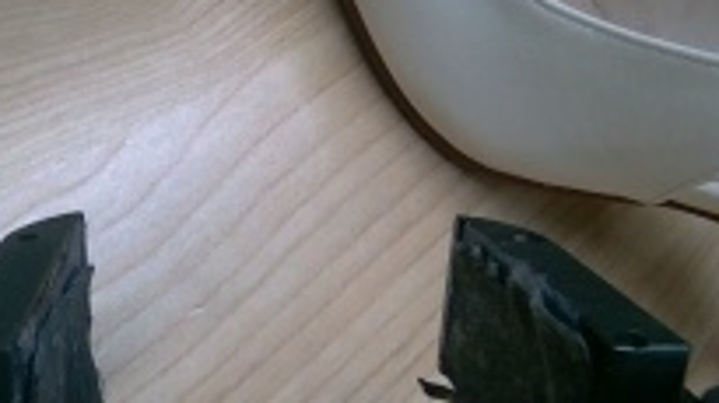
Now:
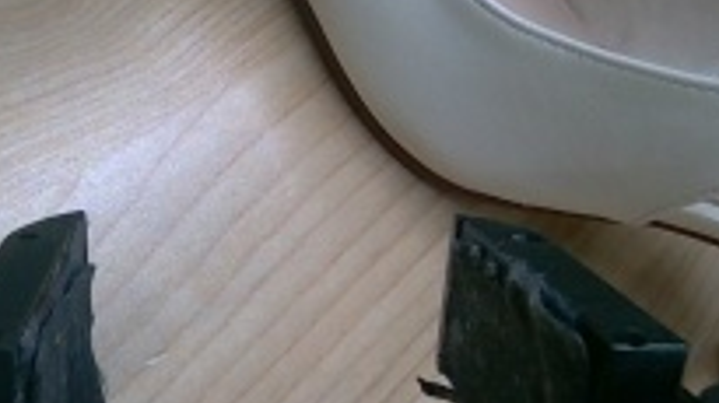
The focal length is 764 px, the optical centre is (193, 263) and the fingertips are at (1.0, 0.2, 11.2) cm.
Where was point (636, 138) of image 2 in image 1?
[659, 115]
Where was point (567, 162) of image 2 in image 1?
[591, 140]
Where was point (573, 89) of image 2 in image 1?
[600, 68]
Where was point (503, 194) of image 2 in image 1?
[525, 173]
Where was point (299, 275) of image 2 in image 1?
[331, 241]
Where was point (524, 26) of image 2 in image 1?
[556, 7]
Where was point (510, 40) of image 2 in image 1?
[542, 20]
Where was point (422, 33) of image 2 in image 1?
[456, 14]
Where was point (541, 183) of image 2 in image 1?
[565, 162]
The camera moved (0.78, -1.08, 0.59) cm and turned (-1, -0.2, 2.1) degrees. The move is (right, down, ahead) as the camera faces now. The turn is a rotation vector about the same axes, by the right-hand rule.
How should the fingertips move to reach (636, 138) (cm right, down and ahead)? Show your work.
In image 1: (659, 115)
Lens distortion: small
Corrected for the turn = (659, 115) rotated by (1, 0.2, -2.1) degrees = (658, 84)
Parallax in y = 84 - 138 = -54 px
Pixels from centre = 84 - 263 = -179 px
Depth = (focal length * move down - pixels from centre * move ahead) / parallax = (764 * (-1.08) - (-179) * 0.59) / (-54) = (-825.12 - (-105.61)) / (-54) = -719.51 / (-54) = 13.3 cm
Right of the camera = (x - centre x) * depth / focal length = (636 - 193) * 13.3 / 764 = 7.7 cm
Down from the camera = (y - centre y) * depth / focal length = (138 - 263) * 13.3 / 764 = -2.2 cm
From the fingertips = (right, down, depth) - fingertips = (7.7, -2.2, 13.3) - (1.0, 0.2, 11.2) = (6.7, -2.4, 2.1) cm
Is that point where the fingertips would close? no
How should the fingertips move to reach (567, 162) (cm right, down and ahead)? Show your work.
In image 1: (591, 140)
Lens distortion: small
Corrected for the turn = (591, 140) rotated by (1, 0.2, -2.1) degrees = (591, 111)
Parallax in y = 111 - 162 = -51 px
Pixels from centre = 111 - 263 = -152 px
Depth = (focal length * move down - pixels from centre * move ahead) / parallax = (764 * (-1.08) - (-152) * 0.59) / (-51) = (-825.12 - (-89.68)) / (-51) = -735.44 / (-51) = 14.4 cm
Right of the camera = (x - centre x) * depth / focal length = (567 - 193) * 14.4 / 764 = 7.0 cm
Down from the camera = (y - centre y) * depth / focal length = (162 - 263) * 14.4 / 764 = -1.9 cm
From the fingertips = (right, down, depth) - fingertips = (7.0, -1.9, 14.4) - (1.0, 0.2, 11.2) = (6.0, -2.1, 3.2) cm
Is that point where the fingertips would close? no
